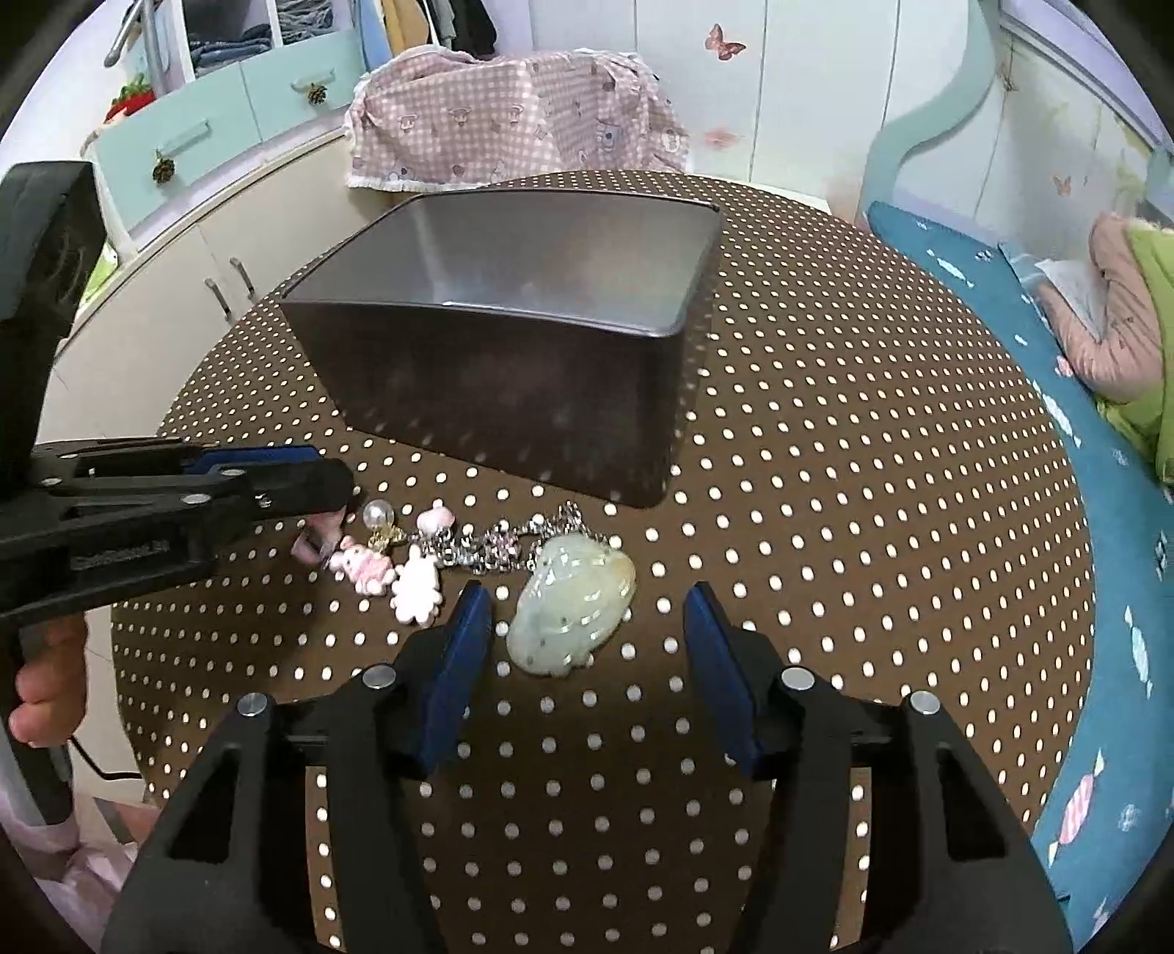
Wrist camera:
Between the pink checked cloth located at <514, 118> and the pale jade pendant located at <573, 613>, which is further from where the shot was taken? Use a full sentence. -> As for the pale jade pendant located at <573, 613> and the pink checked cloth located at <514, 118>, the farther away is the pink checked cloth.
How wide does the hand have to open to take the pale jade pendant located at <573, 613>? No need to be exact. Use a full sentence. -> In reality, the pale jade pendant located at <573, 613> is 3 centimetres wide.
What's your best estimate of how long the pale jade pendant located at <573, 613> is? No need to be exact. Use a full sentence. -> Along its longest axis, the pale jade pendant located at <573, 613> measures 4 centimetres.
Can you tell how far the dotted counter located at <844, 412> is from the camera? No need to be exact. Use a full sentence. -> The depth of the dotted counter located at <844, 412> is 17 centimetres.
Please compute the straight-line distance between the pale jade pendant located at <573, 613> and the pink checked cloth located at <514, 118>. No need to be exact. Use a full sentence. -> The straight-line distance between the pale jade pendant located at <573, 613> and the pink checked cloth located at <514, 118> is 92 centimetres.
